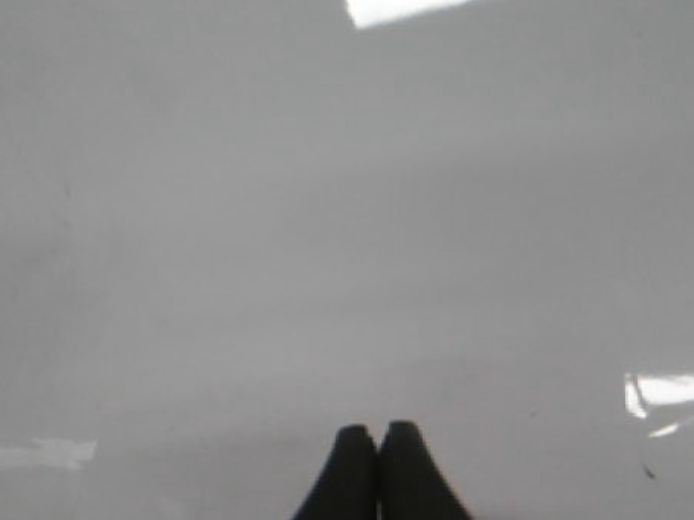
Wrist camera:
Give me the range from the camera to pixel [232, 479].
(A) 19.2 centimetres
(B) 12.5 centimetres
(A)
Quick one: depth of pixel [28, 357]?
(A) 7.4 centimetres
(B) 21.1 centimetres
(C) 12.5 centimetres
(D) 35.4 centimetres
(B)
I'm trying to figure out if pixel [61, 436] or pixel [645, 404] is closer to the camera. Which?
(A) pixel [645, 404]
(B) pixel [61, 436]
(A)
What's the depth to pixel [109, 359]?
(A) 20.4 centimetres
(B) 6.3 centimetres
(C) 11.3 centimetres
(A)
